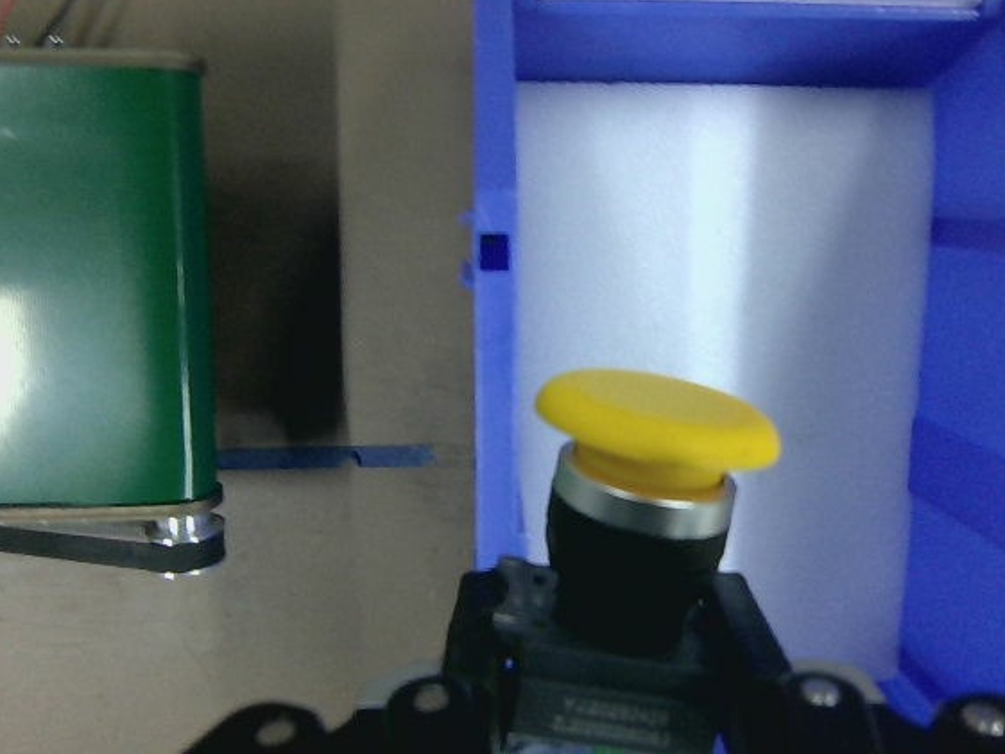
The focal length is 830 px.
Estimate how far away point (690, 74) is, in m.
0.321
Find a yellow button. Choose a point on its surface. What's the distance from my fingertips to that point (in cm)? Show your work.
Where the fingertips would meet: at (602, 624), depth ~ 16.0 cm
Yellow button: at (654, 436), depth ~ 14.0 cm
Ahead = object depth - fingertip depth = 14.0 - 16.0 = -2.0 cm
Right of the fingertips ~ 0.7 cm
Down from the fingertips ~ -3.9 cm
Total distance = sqrt(ahead**2 + right**2 + down**2) = sqrt((-2.0)**2 + 0.7**2 + (-3.9)**2) = 4.4 cm
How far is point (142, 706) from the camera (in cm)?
38.0
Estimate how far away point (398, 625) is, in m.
0.383
